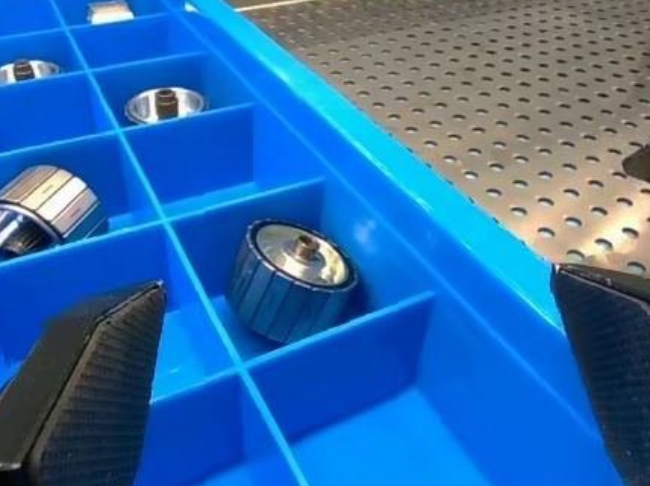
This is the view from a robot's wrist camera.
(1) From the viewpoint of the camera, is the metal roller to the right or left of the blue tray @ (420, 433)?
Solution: Left.
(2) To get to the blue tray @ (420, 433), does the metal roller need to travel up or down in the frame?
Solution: Down.
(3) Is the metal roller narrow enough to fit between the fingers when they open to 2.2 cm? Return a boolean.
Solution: False
